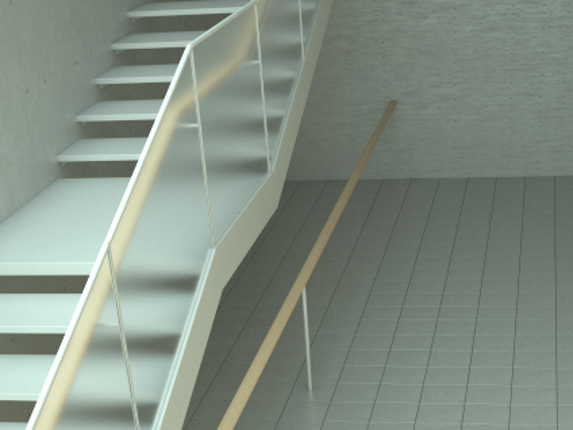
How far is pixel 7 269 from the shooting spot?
22.0 feet

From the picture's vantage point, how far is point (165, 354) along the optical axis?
18.2 feet

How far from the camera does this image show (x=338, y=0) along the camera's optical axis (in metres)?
13.6

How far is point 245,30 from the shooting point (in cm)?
734

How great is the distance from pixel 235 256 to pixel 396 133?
7258 millimetres

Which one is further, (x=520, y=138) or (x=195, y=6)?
(x=520, y=138)

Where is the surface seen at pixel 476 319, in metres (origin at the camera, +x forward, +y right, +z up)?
(9.67, 1.57, -0.84)

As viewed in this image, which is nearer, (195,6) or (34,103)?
(34,103)

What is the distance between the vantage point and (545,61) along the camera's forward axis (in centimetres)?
1337

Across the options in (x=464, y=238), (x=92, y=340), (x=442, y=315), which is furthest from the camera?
(x=464, y=238)

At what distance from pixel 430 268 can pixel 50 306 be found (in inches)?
207

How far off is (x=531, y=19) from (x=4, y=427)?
9069mm

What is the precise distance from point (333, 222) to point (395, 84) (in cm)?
451

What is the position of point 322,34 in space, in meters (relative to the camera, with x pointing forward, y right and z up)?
(9.81, 0.29, 1.33)

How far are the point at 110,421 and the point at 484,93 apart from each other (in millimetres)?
9511

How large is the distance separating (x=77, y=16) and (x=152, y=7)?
1.32 meters

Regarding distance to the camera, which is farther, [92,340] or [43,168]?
[43,168]

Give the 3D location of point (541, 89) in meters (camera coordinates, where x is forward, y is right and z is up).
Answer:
(13.44, 2.78, 1.29)

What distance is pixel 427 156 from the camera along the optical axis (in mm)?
13877

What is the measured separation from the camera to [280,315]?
7657mm

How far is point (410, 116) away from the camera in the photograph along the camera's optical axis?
45.3 ft

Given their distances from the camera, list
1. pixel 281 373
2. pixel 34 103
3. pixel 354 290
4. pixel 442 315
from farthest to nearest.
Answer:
pixel 354 290 → pixel 442 315 → pixel 281 373 → pixel 34 103

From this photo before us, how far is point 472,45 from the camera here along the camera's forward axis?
1347 cm
